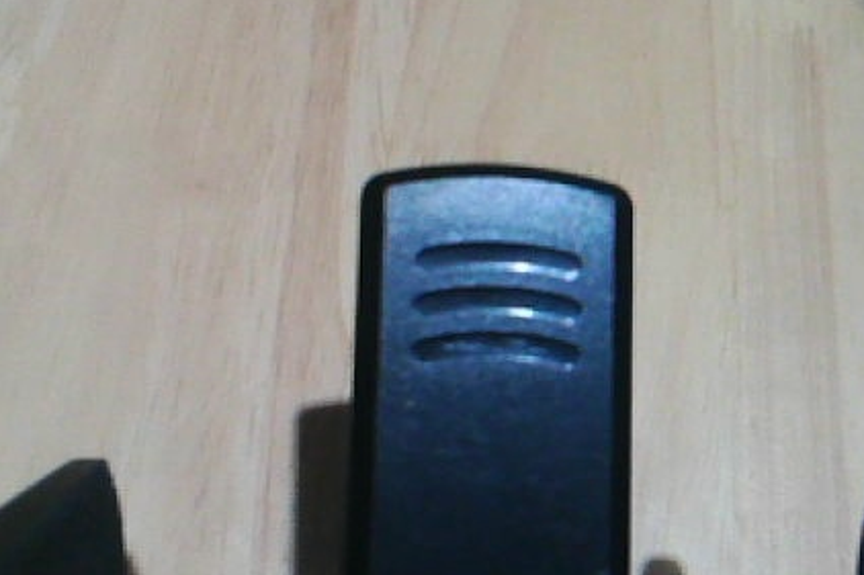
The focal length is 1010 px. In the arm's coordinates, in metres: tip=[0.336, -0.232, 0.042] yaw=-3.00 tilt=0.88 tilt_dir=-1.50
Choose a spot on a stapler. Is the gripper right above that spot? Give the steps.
Stapler: at (494, 481)
Going straight down, the gripper lands at: (497, 526)
Offset right in the image ≈ -0.002 m
Offset up in the image ≈ 0.001 m
Image right, in the arm's axes = (cos(yaw), sin(yaw)) = (cos(-3.00), sin(-3.00)) = (-0.990, -0.141)
Image up, in the arm's axes = (-sin(yaw), cos(yaw)) = (0.141, -0.990)
Move = offset right × image right + offset up × image up = -0.002 × (-0.990, -0.141) + 0.001 × (0.141, -0.990) = (0.002, -0.001) m
Target = tip + move = (0.336, -0.232) + (0.002, -0.001) = (0.338, -0.233) m
Distance to move = √(0.002² + (-0.001)²) = 0.002 m
Lined up (within 0.02 m)? 0.002 < 0.02, so yes
